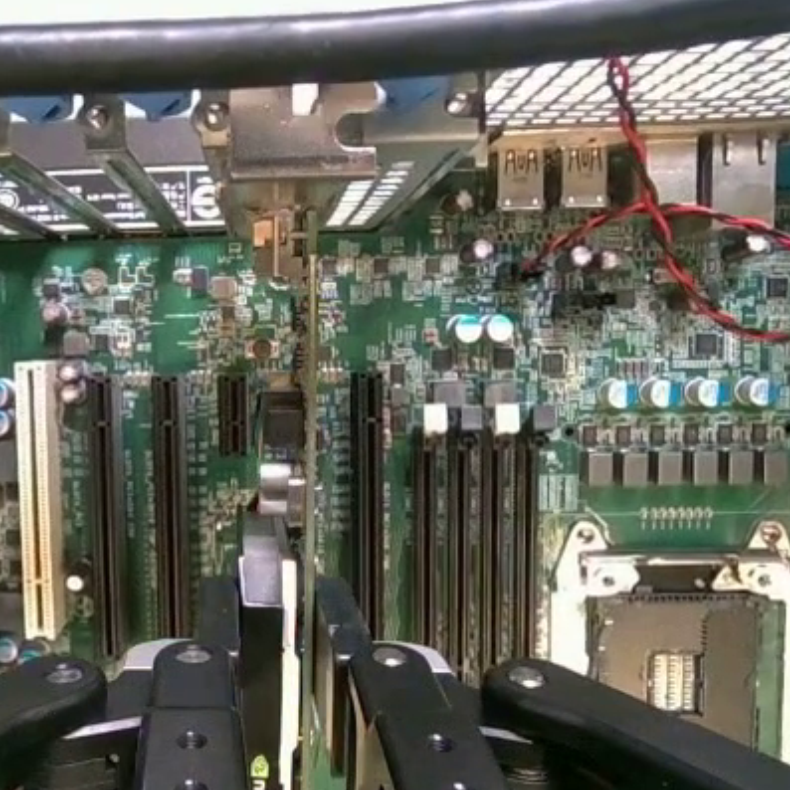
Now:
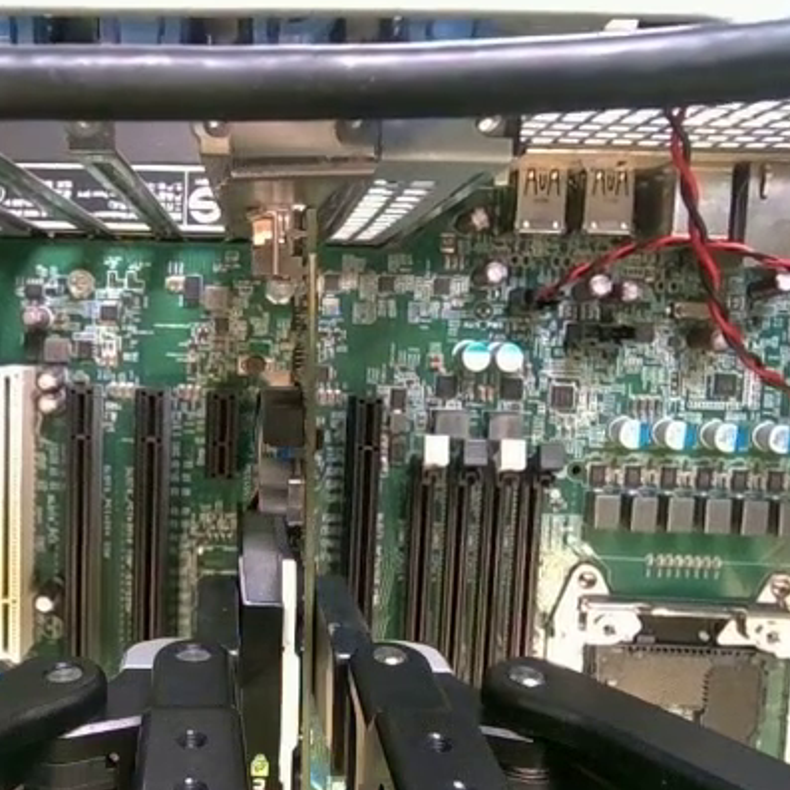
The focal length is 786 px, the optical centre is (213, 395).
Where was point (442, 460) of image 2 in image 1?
[441, 427]
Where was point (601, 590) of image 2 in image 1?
[600, 544]
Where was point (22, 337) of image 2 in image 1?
[42, 333]
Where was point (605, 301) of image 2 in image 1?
[587, 271]
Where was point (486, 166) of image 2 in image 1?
[458, 143]
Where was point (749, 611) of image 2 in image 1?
[741, 557]
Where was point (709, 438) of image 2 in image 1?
[693, 395]
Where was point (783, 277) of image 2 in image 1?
[752, 239]
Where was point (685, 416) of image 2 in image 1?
[670, 376]
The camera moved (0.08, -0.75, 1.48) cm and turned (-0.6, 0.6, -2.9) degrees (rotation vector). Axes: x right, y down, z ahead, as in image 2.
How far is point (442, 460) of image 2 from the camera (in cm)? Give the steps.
Same point in image 1: (441, 427)
Lens distortion: small
With the camera's turn undone = (441, 427) rotated by (0.6, -0.6, 2.9) degrees = (430, 430)
Disparity in y = 430 - 460 = -30 px
Pixels from centre = 430 - 395 = 35 px
Depth = (focal length · move down - pixels from centre · move ahead) / disparity = (786 · (-0.75) - 35 · 1.48) / (-30) = (-589.5 - 51.8) / (-30) = -641.3 / (-30) = 21.4 cm
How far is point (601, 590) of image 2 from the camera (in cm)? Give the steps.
Same point in image 1: (600, 544)
Lens distortion: small
With the camera's turn undone = (600, 544) rotated by (0.6, -0.6, 2.9) degrees = (581, 554)
Disparity in y = 554 - 590 = -36 px
Pixels from centre = 554 - 395 = 159 px
Depth = (focal length · move down - pixels from centre · move ahead) / disparity = (786 · (-0.75) - 159 · 1.48) / (-36) = (-589.5 - 235.32) / (-36) = -824.82 / (-36) = 22.9 cm
